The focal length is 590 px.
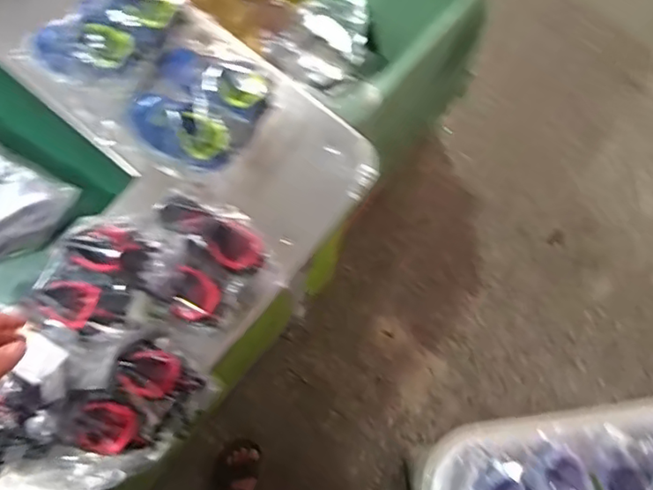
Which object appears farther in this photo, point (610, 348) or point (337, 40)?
point (610, 348)

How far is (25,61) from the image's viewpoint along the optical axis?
0.803 m

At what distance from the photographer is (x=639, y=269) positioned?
1.518 meters

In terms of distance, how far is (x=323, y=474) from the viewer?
4.555 ft

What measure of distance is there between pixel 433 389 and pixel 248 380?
46.2cm

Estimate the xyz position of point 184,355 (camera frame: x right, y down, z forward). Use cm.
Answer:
(-16.9, 13.1, 70.3)

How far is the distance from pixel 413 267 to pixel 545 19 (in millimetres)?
1071

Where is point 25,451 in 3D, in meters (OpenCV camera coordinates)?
(-0.338, 0.232, 0.664)

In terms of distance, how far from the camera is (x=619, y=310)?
1534 mm

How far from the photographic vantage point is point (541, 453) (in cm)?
75.1

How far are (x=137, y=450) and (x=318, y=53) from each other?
0.974 meters

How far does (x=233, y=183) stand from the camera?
2.549 ft

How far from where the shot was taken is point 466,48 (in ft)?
3.660

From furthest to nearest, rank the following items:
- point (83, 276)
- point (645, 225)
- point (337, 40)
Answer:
point (645, 225)
point (337, 40)
point (83, 276)

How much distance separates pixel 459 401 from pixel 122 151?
1041 mm

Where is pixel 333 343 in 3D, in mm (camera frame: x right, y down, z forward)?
(17, 241, 1456)

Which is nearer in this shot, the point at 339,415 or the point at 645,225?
the point at 339,415

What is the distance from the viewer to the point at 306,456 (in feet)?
4.615

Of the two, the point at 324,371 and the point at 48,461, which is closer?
the point at 48,461

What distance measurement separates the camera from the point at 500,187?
1647 mm

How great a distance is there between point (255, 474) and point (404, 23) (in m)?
1.087

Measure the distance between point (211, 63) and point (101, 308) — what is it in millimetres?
344

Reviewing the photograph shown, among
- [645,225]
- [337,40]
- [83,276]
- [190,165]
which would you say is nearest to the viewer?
[83,276]
